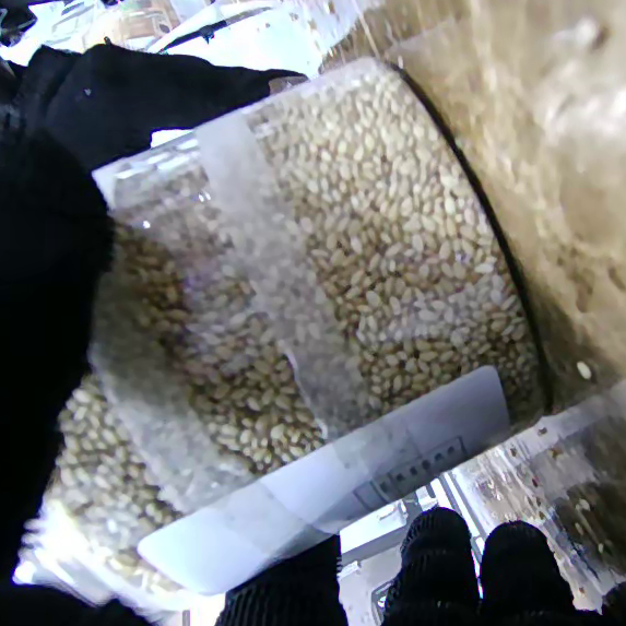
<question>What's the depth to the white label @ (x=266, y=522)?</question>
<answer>Somewhere near 3.3 in.</answer>
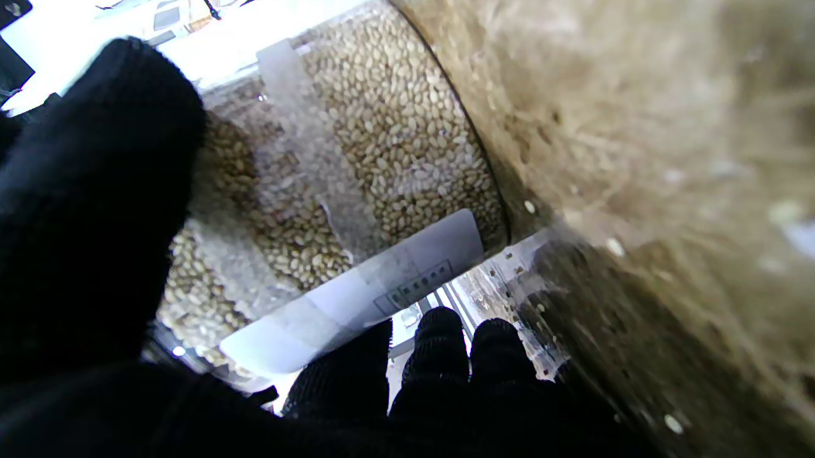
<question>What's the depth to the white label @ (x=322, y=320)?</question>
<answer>Somewhere near 3.5 in.</answer>
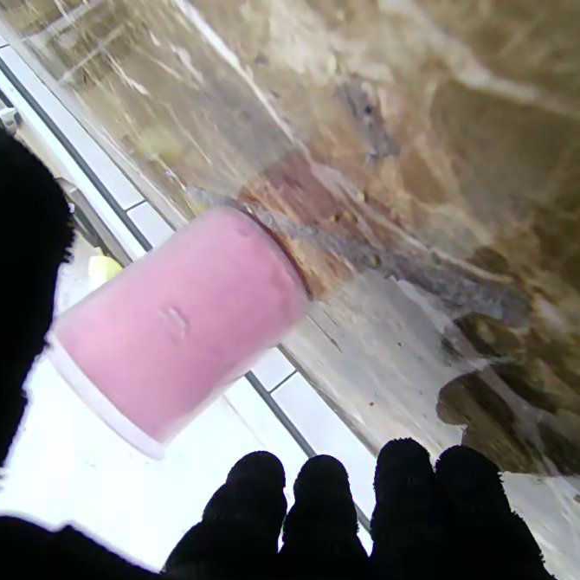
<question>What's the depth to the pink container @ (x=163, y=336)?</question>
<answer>Somewhere near 6.0 in.</answer>
